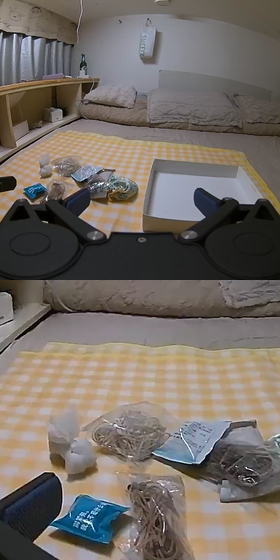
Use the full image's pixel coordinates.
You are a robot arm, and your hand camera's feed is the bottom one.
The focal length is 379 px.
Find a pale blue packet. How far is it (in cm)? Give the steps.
Pixel: (195, 439)
Edges: (180, 427), (207, 455)
Size in pixels = √((207 - 180)² + (455 - 427)²) = 39 px
Real size ≈ 5.0 cm
Distance = focal length · real size / size in pixels = 379 · 5.0 / 39 = 48.6 cm
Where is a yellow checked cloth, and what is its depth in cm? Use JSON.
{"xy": [136, 373], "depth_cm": 70.5}
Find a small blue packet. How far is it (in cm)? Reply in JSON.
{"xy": [89, 518], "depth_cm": 33.0}
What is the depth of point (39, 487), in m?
0.12
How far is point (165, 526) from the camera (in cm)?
33.3
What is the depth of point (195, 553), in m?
0.33
